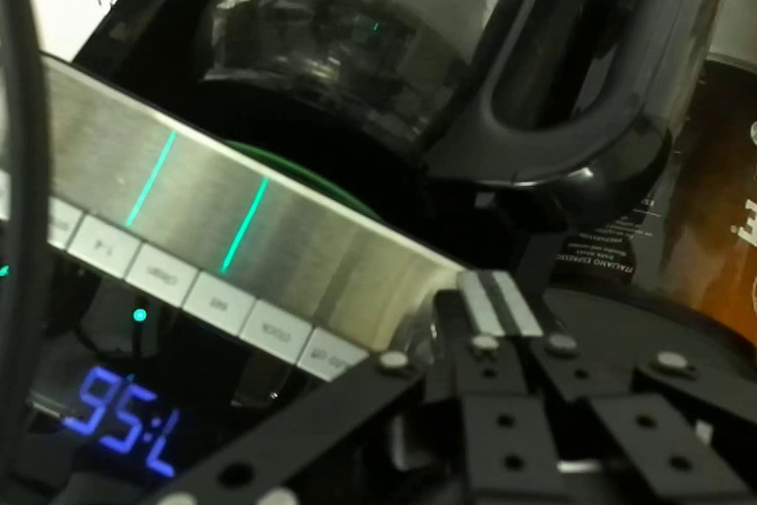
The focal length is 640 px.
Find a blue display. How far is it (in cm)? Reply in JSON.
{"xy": [101, 380], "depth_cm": 15.5}
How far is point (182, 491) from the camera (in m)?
0.087
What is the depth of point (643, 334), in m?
0.317
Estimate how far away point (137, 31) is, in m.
0.248
